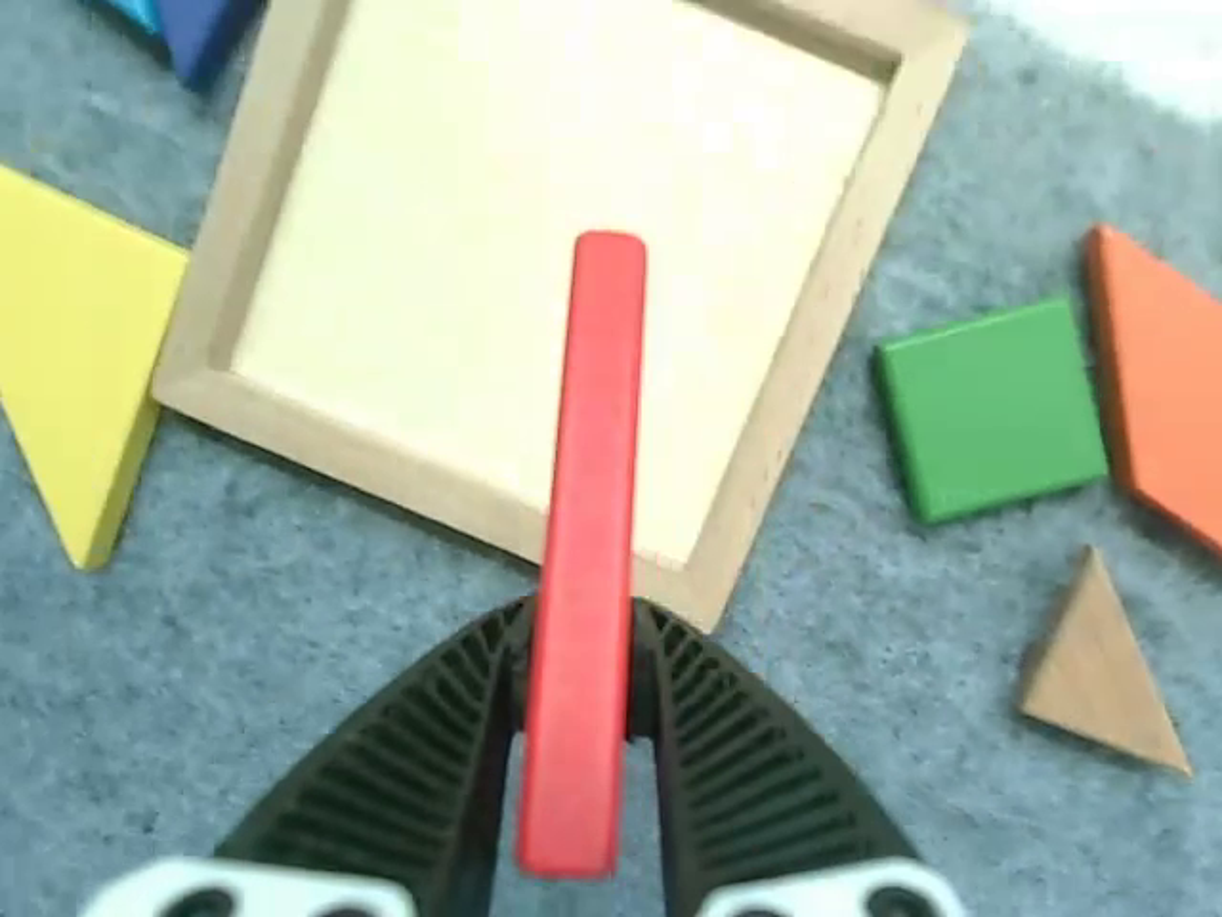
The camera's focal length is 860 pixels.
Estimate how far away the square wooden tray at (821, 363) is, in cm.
16.5
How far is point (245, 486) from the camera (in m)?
0.186
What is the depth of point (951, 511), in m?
0.168
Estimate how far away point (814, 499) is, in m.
0.179
